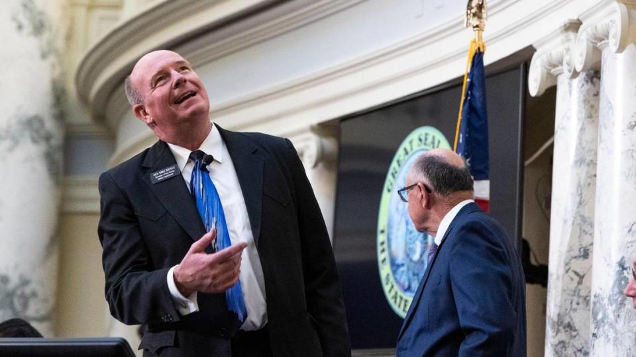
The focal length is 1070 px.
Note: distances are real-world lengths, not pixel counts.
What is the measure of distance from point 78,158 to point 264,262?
35.2 ft

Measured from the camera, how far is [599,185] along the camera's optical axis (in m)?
5.37

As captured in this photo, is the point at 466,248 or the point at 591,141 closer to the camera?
the point at 466,248

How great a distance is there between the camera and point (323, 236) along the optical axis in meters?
3.01

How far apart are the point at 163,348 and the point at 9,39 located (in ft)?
32.0

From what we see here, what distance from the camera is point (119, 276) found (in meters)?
2.77

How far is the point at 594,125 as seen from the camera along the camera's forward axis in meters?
5.81

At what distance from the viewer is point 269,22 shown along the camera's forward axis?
9312mm

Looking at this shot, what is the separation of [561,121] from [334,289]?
3414mm

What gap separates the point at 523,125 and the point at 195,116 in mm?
3917

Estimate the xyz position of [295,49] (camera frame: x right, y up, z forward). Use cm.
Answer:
(-19, 111, 918)

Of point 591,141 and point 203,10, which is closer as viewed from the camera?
point 591,141

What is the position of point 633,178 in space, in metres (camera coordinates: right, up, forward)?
(1.52, 0.00, 5.14)

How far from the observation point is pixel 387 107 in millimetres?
8109

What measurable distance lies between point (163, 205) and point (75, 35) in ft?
34.5

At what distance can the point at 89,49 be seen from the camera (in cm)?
1177

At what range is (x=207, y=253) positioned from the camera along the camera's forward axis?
2721 millimetres

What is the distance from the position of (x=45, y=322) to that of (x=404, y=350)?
9.08 metres

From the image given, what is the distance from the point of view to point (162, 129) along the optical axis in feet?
9.73

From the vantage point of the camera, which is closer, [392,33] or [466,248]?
[466,248]

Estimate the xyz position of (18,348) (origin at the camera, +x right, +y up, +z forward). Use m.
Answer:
(-0.61, -0.35, 2.16)

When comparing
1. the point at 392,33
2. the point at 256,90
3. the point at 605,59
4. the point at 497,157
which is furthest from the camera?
the point at 256,90

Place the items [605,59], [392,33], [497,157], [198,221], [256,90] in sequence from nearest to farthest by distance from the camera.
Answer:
1. [198,221]
2. [605,59]
3. [497,157]
4. [392,33]
5. [256,90]
